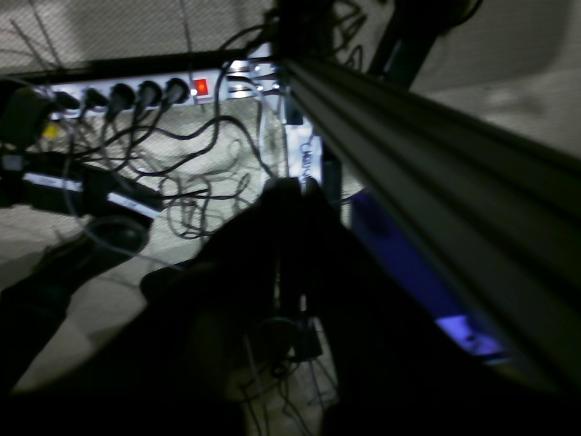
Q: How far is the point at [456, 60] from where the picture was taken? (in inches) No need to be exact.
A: 23 in, roughly.
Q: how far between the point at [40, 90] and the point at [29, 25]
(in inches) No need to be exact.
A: About 3 in apart.
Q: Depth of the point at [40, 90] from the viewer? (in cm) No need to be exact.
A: Somewhere near 49 cm.
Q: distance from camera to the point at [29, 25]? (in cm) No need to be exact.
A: About 47 cm.
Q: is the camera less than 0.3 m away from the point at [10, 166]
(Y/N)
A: N
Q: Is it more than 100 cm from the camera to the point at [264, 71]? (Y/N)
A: N
